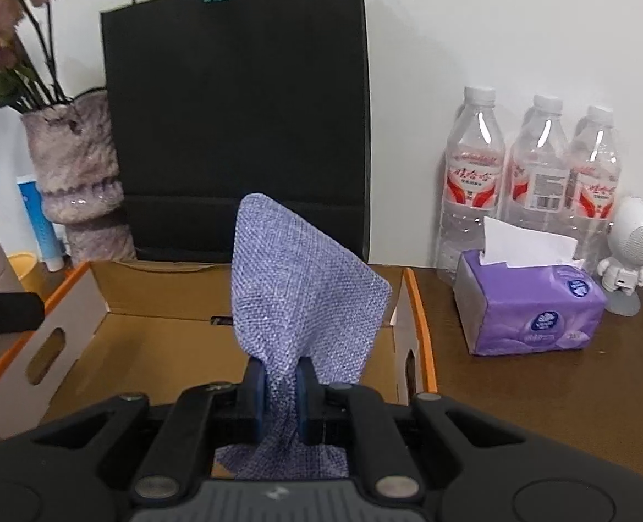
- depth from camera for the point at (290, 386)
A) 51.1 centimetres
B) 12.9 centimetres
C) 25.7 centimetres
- B)
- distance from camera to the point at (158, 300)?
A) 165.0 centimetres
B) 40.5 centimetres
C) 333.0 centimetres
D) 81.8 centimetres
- B)
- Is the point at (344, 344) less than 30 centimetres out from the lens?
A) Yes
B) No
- A)
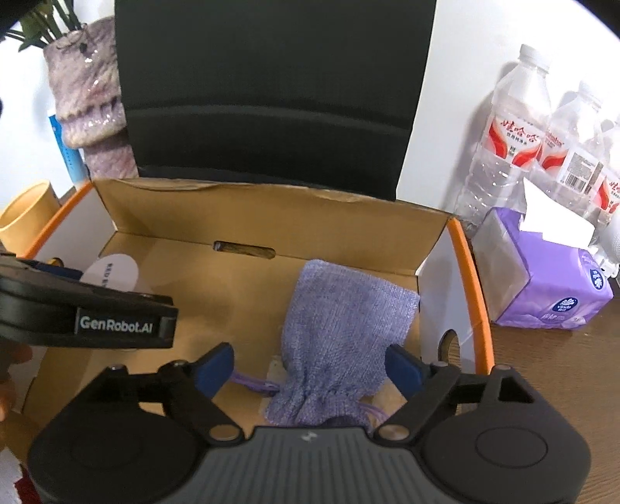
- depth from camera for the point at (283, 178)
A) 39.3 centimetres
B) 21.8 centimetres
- B)
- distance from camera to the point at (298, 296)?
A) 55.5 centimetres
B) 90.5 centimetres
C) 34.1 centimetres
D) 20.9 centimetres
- D)
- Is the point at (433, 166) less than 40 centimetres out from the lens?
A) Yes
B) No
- A)
